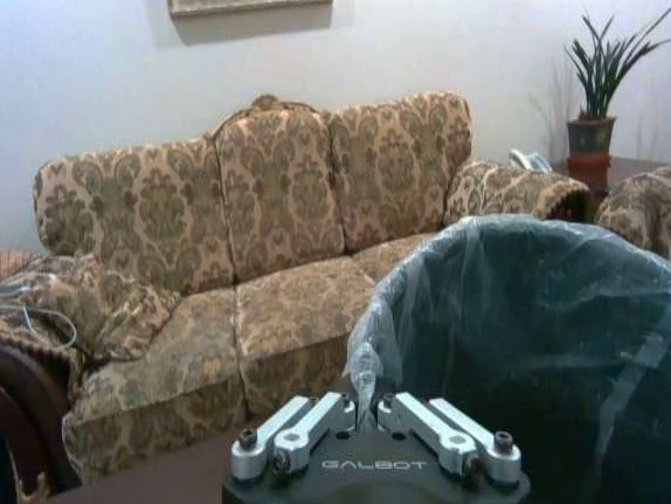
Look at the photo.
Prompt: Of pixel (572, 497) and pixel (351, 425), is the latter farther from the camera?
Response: no

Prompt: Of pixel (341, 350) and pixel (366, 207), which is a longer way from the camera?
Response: pixel (366, 207)

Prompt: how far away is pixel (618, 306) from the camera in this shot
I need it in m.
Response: about 0.25 m

